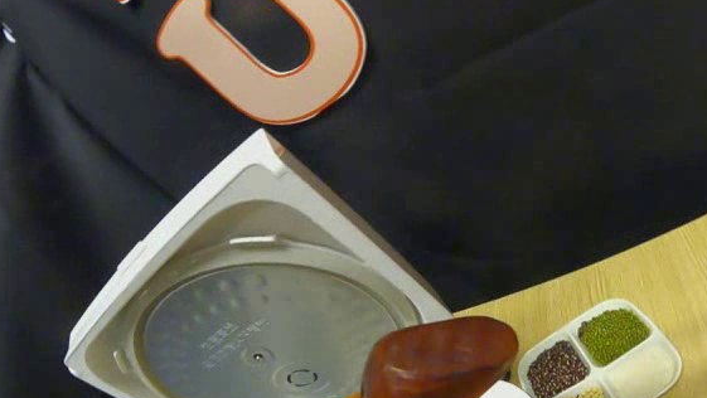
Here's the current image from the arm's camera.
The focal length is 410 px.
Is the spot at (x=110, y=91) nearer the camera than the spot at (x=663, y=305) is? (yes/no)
no
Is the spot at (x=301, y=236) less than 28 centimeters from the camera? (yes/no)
yes
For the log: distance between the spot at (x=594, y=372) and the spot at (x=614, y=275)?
Somewhere around 16.5 centimeters.
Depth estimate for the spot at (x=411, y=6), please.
The camera is 40.5 centimeters from the spot at (x=411, y=6).
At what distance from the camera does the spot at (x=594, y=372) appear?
33.3 centimeters or so.
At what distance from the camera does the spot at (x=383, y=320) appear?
Estimated at 21.3 centimeters.
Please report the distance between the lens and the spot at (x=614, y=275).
Maybe 43.6 centimeters.
